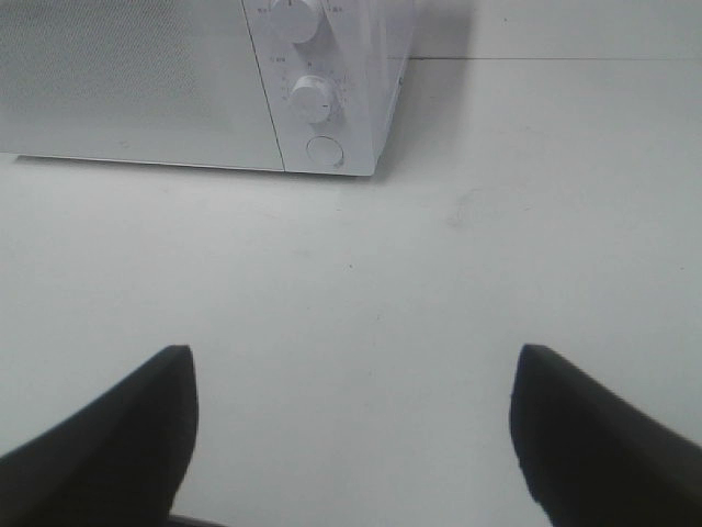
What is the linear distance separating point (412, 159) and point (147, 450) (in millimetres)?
490

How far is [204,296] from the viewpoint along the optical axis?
0.47 metres

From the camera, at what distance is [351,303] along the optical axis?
1.469ft

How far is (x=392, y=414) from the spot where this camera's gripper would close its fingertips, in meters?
0.28

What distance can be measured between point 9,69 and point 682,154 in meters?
0.64

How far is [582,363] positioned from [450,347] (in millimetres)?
92

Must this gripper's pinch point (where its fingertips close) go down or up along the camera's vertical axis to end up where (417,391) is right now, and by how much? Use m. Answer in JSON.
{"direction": "down", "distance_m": 0.074}

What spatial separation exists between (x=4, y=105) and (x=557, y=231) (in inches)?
21.66

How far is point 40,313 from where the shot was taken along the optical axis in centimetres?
48.2

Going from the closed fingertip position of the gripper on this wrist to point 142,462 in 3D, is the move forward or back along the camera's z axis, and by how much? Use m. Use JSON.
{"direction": "back", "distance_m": 0.027}

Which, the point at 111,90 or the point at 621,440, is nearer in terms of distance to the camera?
the point at 621,440

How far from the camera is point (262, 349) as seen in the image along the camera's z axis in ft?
1.41

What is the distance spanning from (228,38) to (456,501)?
0.38 metres

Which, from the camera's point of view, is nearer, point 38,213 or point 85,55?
point 85,55

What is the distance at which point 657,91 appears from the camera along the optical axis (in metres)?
0.59

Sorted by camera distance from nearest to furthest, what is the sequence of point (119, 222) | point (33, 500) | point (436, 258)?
point (33, 500)
point (436, 258)
point (119, 222)

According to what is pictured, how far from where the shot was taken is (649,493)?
72 millimetres

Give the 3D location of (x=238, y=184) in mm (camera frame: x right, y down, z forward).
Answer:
(-116, -59, 565)

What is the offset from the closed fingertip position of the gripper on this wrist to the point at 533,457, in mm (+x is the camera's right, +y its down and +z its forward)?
(36, 11, -11)

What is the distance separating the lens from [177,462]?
0.11 metres

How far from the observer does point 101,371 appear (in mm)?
435

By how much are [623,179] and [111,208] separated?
0.50 meters

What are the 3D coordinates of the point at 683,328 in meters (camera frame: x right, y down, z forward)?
(0.240, 0.062, 0.399)

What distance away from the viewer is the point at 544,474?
105 millimetres

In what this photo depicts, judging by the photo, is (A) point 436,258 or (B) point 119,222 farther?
(B) point 119,222

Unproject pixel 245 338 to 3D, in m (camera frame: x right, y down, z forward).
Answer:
(-0.085, 0.077, 0.438)

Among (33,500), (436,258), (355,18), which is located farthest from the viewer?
(436,258)
